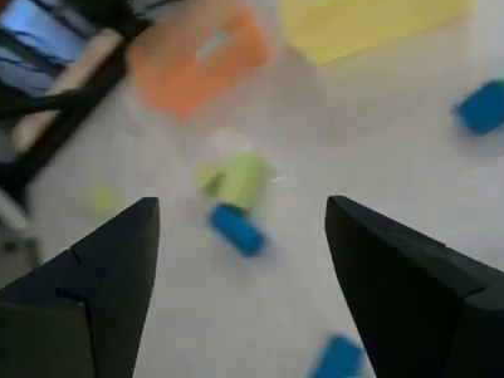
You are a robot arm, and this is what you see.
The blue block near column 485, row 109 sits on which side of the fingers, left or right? Right
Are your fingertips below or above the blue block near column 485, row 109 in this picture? Below
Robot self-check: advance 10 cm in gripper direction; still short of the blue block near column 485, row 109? Yep
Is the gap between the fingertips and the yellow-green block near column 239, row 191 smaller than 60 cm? Yep
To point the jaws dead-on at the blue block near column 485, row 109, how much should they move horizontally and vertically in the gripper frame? Right: 21.5 cm; down: 3.2 cm
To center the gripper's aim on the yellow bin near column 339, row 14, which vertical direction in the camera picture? Up
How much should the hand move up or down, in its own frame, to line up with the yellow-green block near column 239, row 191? Down: 14.2 cm
